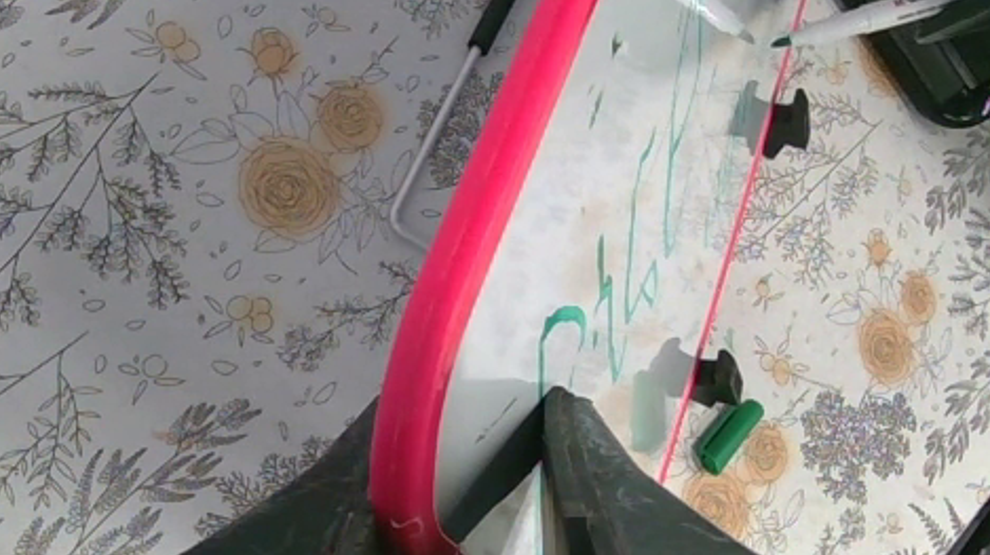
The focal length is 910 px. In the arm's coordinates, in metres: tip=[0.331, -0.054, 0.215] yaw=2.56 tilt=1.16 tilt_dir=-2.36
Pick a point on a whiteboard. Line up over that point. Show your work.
Whiteboard: at (583, 304)
Going straight down, the gripper lands at: (485, 417)
Offset right in the picture ≈ 0.014 m
Offset up in the picture ≈ 0.017 m
Picture right, in the arm's axes = (cos(yaw), sin(yaw)) = (cos(2.56), sin(2.56)) = (-0.836, 0.549)
Picture up, in the arm's axes = (-sin(yaw), cos(yaw)) = (-0.549, -0.836)
Move = offset right × picture right + offset up × picture up = 0.014 × (-0.836, 0.549) + 0.017 × (-0.549, -0.836) = (-0.021, -0.007) m
New position = tip + move = (0.331, -0.054) + (-0.021, -0.007) = (0.310, -0.061) m
Length of the move = √((-0.021)² + (-0.007)²) = 0.022 m
Lined up to begin with (within 0.02 m)? 0.022 ≥ 0.02, so no
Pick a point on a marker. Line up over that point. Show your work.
Marker: at (887, 13)
Going straight down, the gripper lands at: (485, 417)
Offset right in the picture ≈ 0.187 m
Offset up in the picture ≈ 0.159 m
Picture right, in the arm's axes = (cos(yaw), sin(yaw)) = (cos(2.56), sin(2.56)) = (-0.836, 0.549)
Picture up, in the arm's axes = (-sin(yaw), cos(yaw)) = (-0.549, -0.836)
Move = offset right × picture right + offset up × picture up = 0.187 × (-0.836, 0.549) + 0.159 × (-0.549, -0.836) = (-0.244, -0.030) m
New position = tip + move = (0.331, -0.054) + (-0.244, -0.030) = (0.087, -0.084) m
Length of the move = √((-0.244)² + (-0.030)²) = 0.246 m
Lined up to begin with (within 0.02 m)? 0.246 ≥ 0.02, so no
